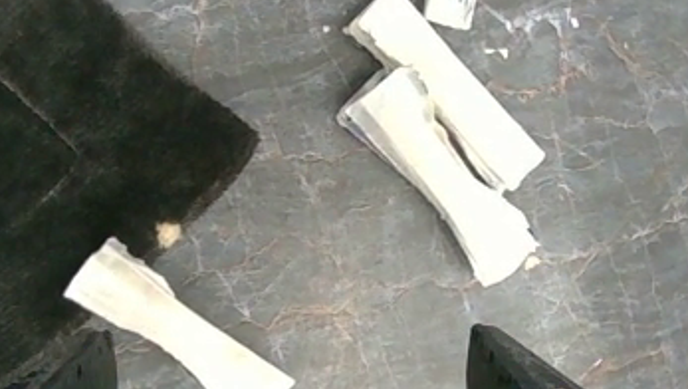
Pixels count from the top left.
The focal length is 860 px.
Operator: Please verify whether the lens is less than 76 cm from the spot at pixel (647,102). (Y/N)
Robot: Y
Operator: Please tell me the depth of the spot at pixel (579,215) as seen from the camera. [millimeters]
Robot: 333 mm
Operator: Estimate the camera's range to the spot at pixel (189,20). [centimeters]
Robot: 28.9 cm
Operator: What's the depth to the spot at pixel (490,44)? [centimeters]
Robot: 32.1 cm
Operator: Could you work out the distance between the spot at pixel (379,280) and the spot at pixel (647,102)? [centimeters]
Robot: 12.8 cm
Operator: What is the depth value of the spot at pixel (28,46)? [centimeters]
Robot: 26.4 cm
